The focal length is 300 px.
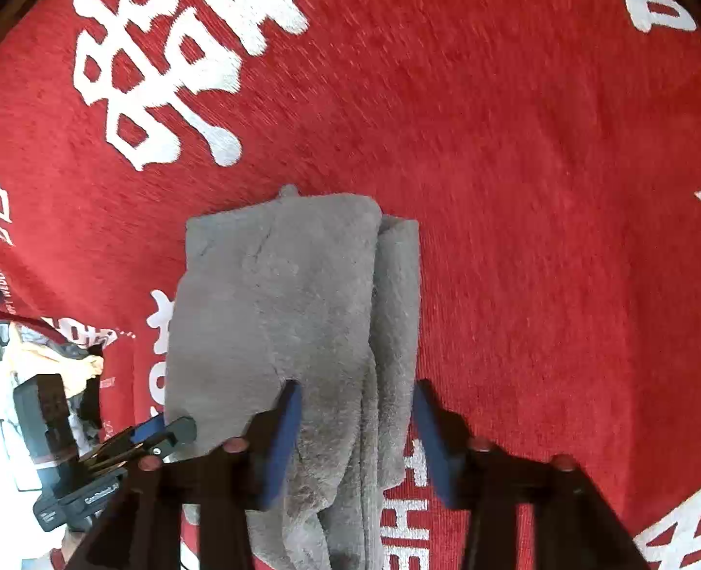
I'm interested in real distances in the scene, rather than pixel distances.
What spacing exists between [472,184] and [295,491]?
0.666ft

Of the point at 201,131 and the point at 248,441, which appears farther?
the point at 201,131

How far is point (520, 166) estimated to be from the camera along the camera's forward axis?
0.15 meters

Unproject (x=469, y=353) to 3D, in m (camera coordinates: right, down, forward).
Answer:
(0.069, 0.038, 0.160)

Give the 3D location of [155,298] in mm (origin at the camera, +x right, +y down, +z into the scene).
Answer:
(-274, 13, 356)

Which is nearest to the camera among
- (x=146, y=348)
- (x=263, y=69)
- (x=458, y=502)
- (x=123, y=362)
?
(x=458, y=502)

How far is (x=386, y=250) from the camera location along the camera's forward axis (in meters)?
0.17

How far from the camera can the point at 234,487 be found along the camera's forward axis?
60 millimetres

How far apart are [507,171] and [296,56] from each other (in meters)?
0.14

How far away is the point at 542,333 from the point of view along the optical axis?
0.14 m

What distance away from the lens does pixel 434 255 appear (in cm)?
18.1

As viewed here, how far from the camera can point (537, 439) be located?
12.8cm

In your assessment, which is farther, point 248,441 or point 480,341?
point 480,341

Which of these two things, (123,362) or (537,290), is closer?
(537,290)

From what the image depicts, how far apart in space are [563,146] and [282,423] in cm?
20.7

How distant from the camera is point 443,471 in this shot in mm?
75

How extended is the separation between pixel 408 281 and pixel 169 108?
0.18 m

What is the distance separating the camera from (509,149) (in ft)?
0.50

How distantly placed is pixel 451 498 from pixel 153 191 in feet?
0.87

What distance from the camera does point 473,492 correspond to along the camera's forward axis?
63mm

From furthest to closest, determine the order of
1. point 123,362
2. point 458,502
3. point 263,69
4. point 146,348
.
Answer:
point 123,362, point 146,348, point 263,69, point 458,502

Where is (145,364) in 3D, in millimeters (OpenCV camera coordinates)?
(-354, 127, 414)

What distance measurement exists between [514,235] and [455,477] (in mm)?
143
